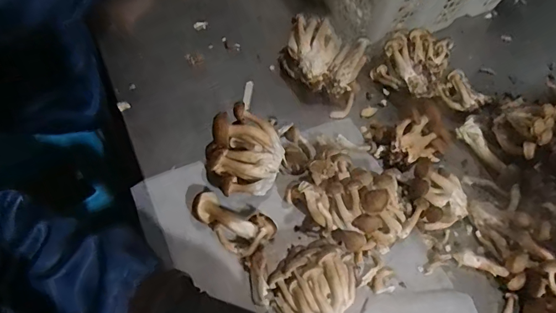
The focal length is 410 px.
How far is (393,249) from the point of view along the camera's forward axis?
487mm

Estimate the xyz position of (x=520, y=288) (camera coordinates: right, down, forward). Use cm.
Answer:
(27.0, 14.7, 45.1)

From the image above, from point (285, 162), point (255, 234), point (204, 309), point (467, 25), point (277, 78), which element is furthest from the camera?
point (467, 25)

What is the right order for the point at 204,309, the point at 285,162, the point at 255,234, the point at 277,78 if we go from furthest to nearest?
the point at 277,78
the point at 285,162
the point at 255,234
the point at 204,309

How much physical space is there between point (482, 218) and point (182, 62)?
1.529 ft

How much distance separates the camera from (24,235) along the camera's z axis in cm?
33.5

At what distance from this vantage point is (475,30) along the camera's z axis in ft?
2.301

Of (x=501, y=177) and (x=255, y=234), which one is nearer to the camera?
(x=255, y=234)

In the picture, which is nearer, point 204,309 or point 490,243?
point 204,309

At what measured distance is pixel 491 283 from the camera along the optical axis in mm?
470

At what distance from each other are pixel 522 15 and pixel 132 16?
711 millimetres

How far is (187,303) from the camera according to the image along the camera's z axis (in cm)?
32.9

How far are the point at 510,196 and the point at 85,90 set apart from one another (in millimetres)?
668

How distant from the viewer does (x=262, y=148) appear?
48.0 cm

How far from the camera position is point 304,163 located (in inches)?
19.75

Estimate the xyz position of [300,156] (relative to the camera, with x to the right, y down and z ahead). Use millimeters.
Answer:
(28, 0, 507)

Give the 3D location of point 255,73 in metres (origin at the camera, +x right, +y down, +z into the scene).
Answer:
(-0.034, -0.125, 0.611)

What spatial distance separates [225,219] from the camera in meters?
0.455

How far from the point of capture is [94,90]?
70.2cm

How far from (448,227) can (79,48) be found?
0.584 meters

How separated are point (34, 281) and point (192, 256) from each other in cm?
18.5

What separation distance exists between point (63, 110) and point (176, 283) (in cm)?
49.8

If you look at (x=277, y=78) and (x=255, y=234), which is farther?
(x=277, y=78)
